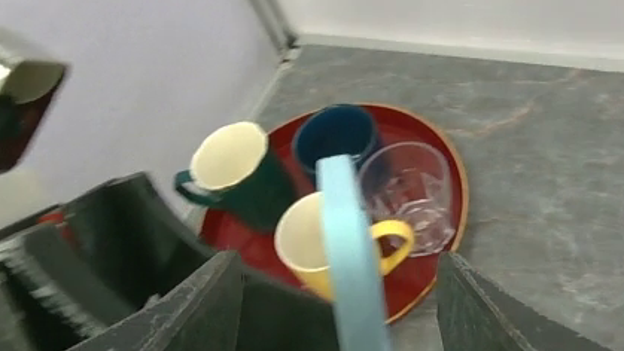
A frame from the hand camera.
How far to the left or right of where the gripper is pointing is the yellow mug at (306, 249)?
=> left: 3 cm
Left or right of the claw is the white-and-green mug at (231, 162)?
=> left
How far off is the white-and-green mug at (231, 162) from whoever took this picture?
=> about 58 cm
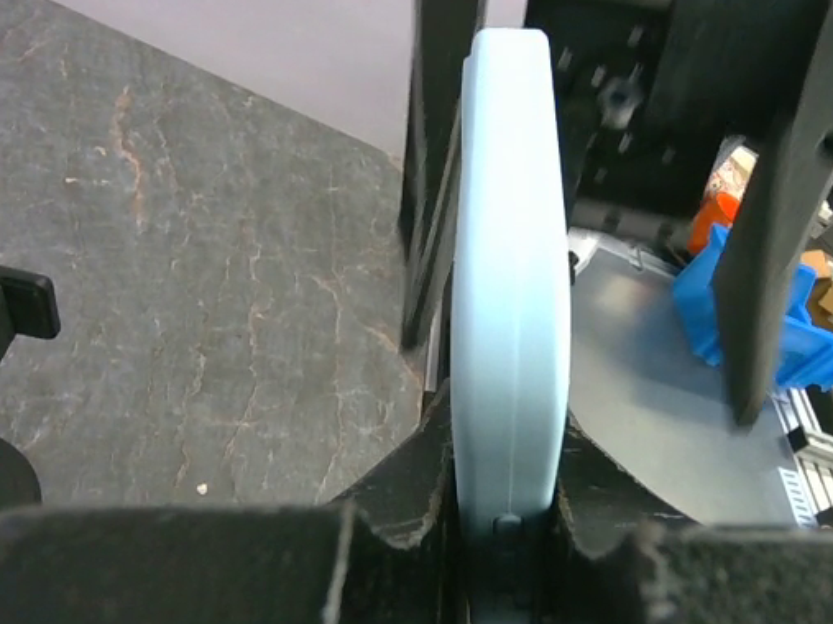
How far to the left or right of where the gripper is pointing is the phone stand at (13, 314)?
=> left: 20 cm
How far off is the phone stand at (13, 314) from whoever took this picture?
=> about 26 cm
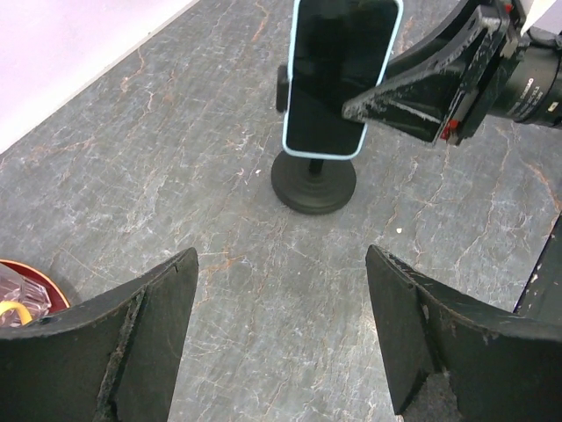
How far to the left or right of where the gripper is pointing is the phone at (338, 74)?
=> right: 4 cm
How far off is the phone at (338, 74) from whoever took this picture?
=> about 28 cm
